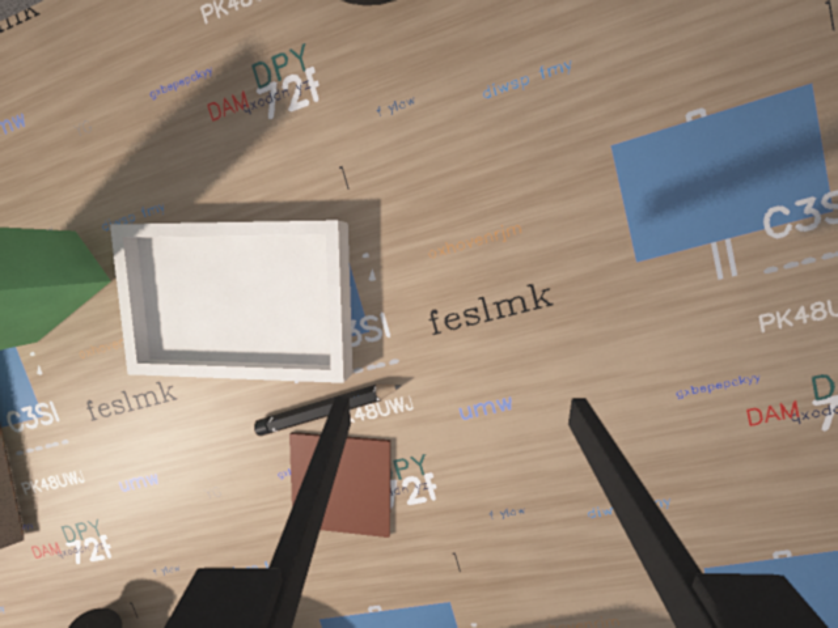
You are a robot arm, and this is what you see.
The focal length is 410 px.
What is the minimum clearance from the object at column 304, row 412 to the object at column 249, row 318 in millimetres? 8 mm
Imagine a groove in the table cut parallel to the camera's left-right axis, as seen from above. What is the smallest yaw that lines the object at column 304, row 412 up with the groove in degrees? 19 deg
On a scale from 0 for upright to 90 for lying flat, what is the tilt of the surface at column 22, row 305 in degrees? 0 deg
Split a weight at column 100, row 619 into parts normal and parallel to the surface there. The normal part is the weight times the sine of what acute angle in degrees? 0 deg
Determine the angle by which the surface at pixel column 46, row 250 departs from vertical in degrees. 0 deg
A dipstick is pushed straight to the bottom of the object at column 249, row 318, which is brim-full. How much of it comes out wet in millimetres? 10 mm
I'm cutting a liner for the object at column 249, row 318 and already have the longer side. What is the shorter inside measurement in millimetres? 71 mm
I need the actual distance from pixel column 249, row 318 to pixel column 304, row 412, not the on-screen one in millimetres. 61 mm
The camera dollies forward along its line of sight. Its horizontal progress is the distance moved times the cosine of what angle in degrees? 78 deg
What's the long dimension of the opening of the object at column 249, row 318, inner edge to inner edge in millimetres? 115 mm
